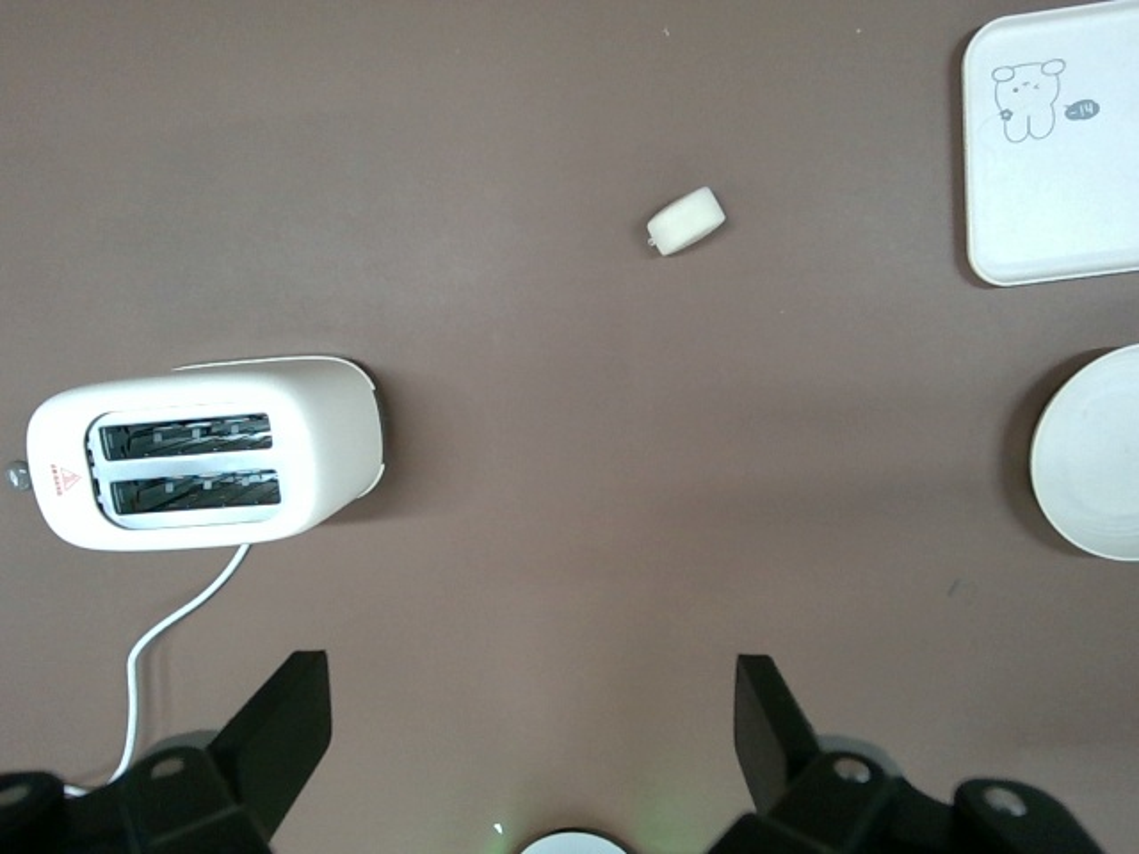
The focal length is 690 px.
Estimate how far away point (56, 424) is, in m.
0.49
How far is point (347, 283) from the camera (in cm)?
63.0
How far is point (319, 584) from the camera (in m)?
0.68
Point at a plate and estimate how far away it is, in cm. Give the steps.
Location: (1086, 443)
Edges: (1084, 369), (1084, 548)
Size in the image = 548 - 369 = 179 px
Actual size: about 16.6 cm
Distance = focal length * actual size / size in the image = 690 * 16.6 / 179 = 64.0 cm
